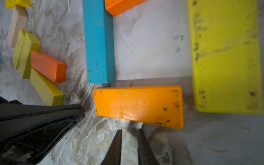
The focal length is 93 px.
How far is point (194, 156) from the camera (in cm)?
7.5
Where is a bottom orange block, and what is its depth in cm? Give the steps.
Pixel: (138, 106)
Opposite edges: (138, 86), (138, 121)
Span in pixels = 121 − 86 = 35 px
True span ≈ 2.8 cm
Depth = focal length × true span / span in pixels = 93 × 2.8 / 35 = 7.4 cm
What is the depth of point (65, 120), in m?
0.107
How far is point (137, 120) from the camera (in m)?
0.080
